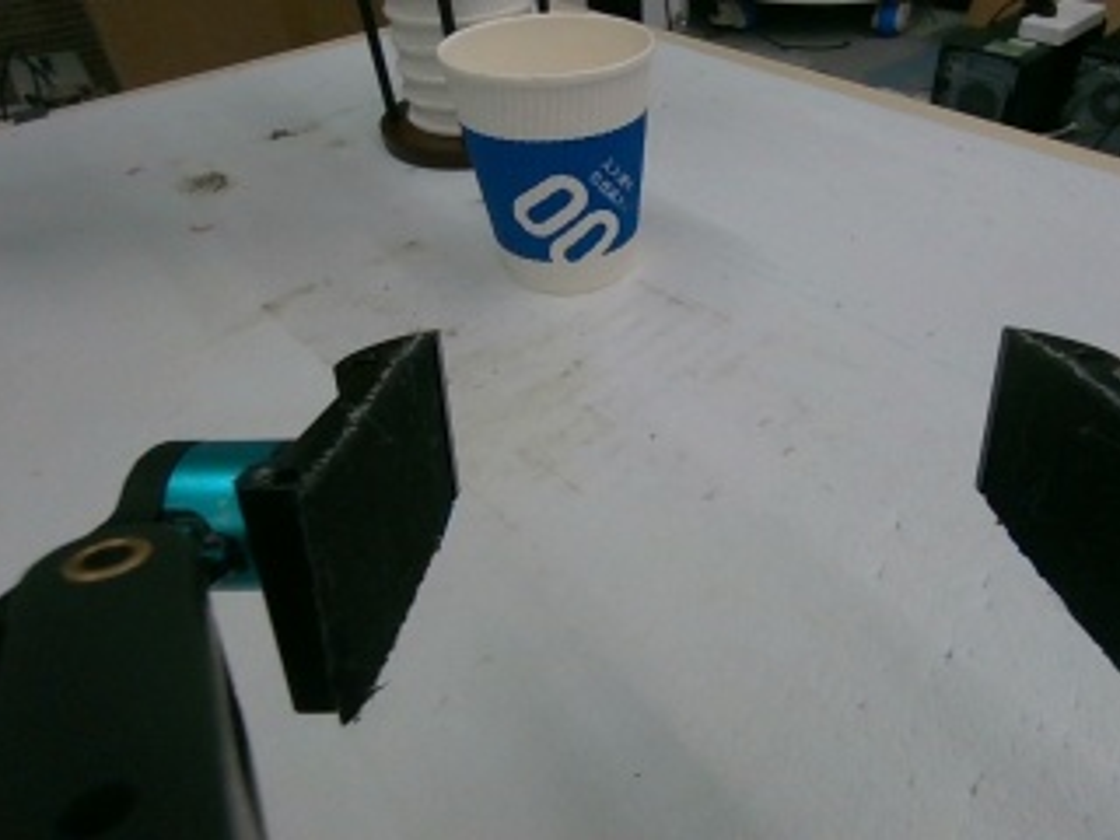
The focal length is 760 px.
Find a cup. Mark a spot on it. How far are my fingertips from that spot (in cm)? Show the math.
Where the fingertips would meet: pixel (718, 463), depth ≈ 11.2 cm
Cup: pixel (558, 92), depth ≈ 25.6 cm
Ahead = object depth − fingertip depth = 25.6 − 11.2 = 14.4 cm
Right of the fingertips ≈ -4.2 cm
Down from the fingertips ≈ -11.7 cm
Straight-line distance = √(ahead² + right² + down²) = √(14.4² + (-4.2)² + (-11.7)²) = 19.0 cm
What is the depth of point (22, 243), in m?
0.364
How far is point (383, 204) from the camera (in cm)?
38.4
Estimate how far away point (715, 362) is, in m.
0.283
